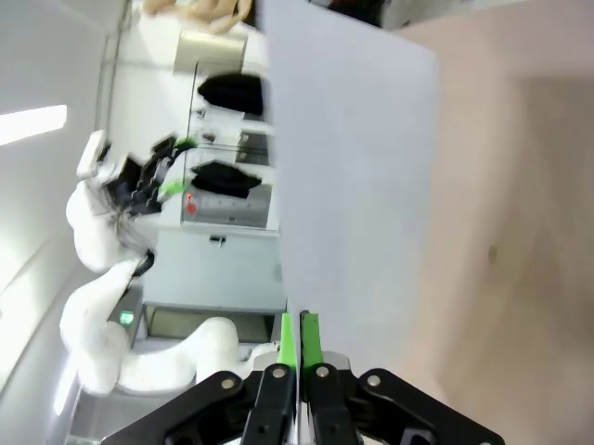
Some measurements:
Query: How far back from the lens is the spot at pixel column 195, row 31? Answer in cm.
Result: 334
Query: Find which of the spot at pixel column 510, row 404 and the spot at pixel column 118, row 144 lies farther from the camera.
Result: spot at pixel column 118, row 144
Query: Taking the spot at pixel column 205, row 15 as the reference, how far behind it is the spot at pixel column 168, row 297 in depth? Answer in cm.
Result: 301
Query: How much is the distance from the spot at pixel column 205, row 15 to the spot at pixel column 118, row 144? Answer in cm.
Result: 266
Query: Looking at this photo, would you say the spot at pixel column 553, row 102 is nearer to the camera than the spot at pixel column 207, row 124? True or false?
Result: true
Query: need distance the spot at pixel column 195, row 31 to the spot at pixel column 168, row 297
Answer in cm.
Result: 362
